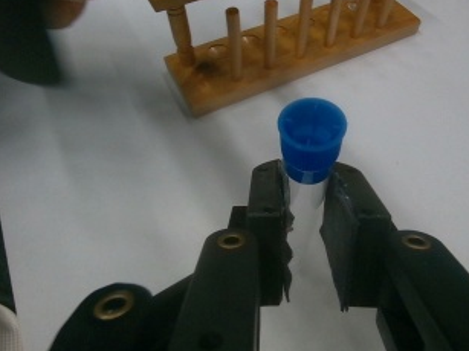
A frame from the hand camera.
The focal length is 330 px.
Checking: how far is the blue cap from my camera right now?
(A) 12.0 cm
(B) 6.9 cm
B
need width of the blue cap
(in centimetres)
1.2 cm
